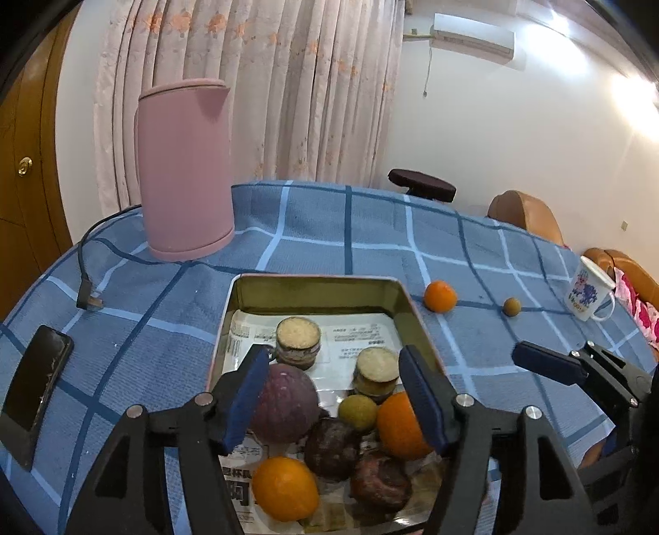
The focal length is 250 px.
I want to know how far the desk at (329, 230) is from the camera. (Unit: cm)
Approximately 38 cm.
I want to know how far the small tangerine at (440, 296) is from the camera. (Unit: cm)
Approximately 26 cm.
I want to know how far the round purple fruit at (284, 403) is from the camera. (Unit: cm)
Approximately 12 cm.
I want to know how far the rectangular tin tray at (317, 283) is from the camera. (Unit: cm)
Approximately 22 cm.
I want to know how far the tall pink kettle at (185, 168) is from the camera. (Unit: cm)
Approximately 24 cm.
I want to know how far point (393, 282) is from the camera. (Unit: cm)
Approximately 23 cm.
